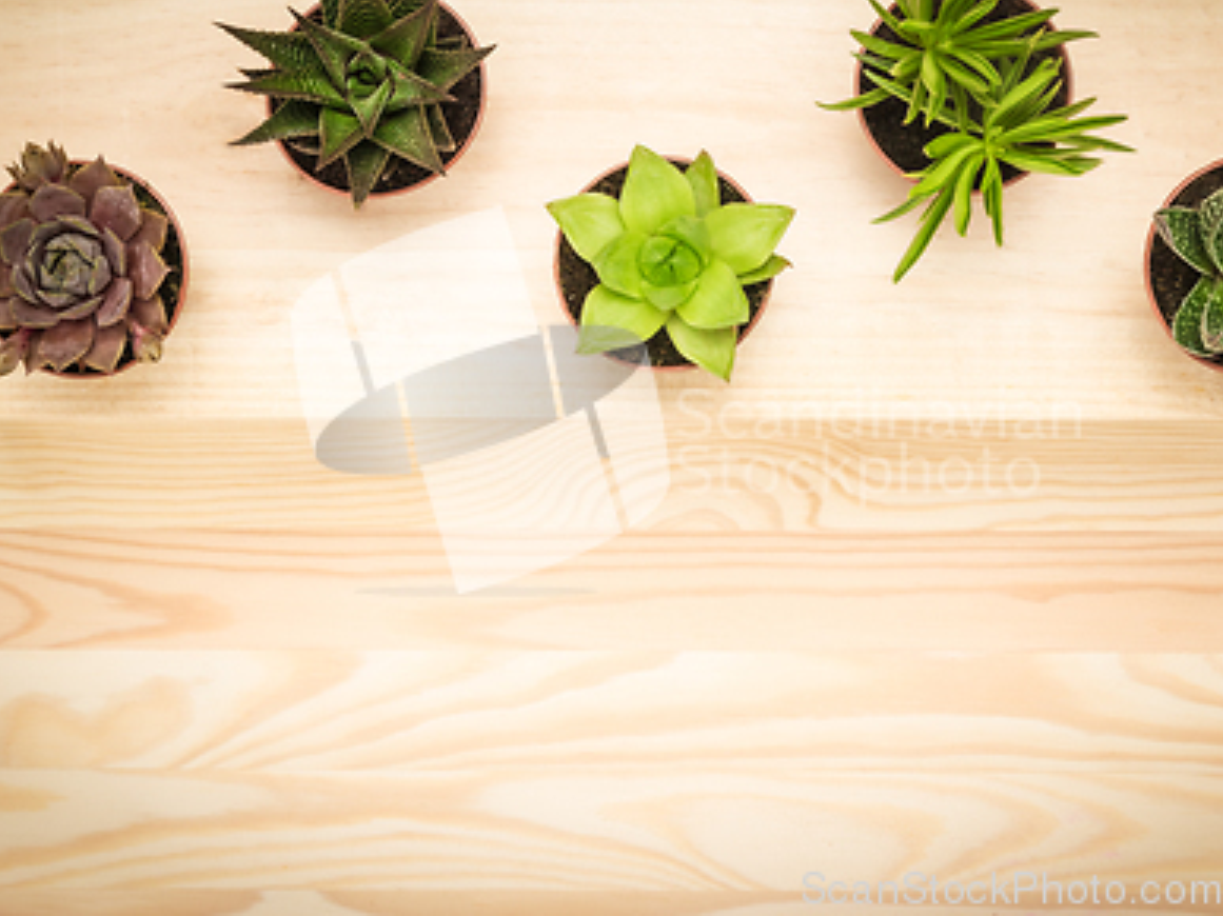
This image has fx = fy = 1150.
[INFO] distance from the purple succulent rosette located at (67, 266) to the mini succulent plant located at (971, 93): 241 millimetres
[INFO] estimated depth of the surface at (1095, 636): 331 millimetres
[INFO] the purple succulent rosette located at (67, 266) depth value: 297 millimetres
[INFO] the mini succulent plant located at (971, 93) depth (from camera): 310 millimetres
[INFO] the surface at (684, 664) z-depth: 332 millimetres
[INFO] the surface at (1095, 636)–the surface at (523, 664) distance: 164 millimetres
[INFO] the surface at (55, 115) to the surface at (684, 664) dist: 238 millimetres
